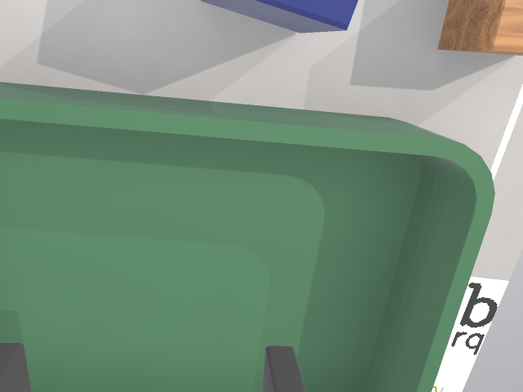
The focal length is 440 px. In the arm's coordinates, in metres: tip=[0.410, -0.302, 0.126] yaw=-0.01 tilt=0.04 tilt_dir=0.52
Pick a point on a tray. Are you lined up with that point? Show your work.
Tray: pixel (158, 240)
Spot straight below the gripper: (164, 233)
Offset right in the picture ≈ -0.003 m
Offset up in the picture ≈ -0.004 m
Picture right, in the arm's axes = (cos(yaw), sin(yaw)) = (cos(-0.01), sin(-0.01)) = (1.000, -0.010)
Picture up, in the arm's axes = (-sin(yaw), cos(yaw)) = (0.010, 1.000)
Move = offset right · picture right + offset up · picture up = -0.003 · (1.000, -0.010) + (-0.004) · (0.010, 1.000) = (-0.003, -0.004) m
Goal = tip + move = (0.410, -0.302) + (-0.003, -0.004) = (0.407, -0.306) m
Distance to move = √((-0.003)² + (-0.004)²) = 0.005 m
Lined up (within 0.02 m)? 0.005 < 0.02, so yes
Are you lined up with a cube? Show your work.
Cube: pixel (497, 27)
Spot straight below the gripper: (164, 233)
Offset right in the picture ≈ 0.128 m
Offset up in the picture ≈ 0.100 m
Picture right, in the arm's axes = (cos(yaw), sin(yaw)) = (cos(-0.01), sin(-0.01)) = (1.000, -0.010)
Picture up, in the arm's axes = (-sin(yaw), cos(yaw)) = (0.010, 1.000)
Move = offset right · picture right + offset up · picture up = 0.128 · (1.000, -0.010) + 0.100 · (0.010, 1.000) = (0.129, 0.099) m
Goal = tip + move = (0.410, -0.302) + (0.129, 0.099) = (0.539, -0.203) m
Distance to move = √(0.129² + 0.099²) = 0.163 m
Lined up (within 0.02 m)? 0.163 ≥ 0.02, so no
